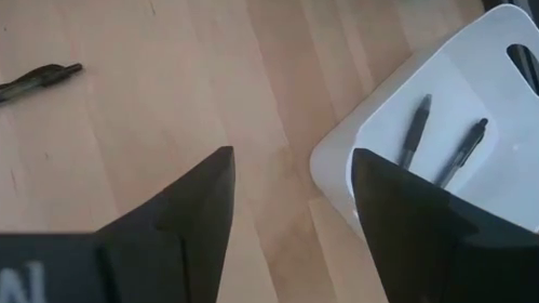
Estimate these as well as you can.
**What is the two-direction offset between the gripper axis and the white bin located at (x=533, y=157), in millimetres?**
221 millimetres to the right, 81 millimetres down

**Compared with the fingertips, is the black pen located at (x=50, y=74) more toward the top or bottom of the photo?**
top

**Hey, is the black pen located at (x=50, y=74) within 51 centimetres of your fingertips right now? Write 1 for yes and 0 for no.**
1

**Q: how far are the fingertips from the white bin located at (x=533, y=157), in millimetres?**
290 millimetres

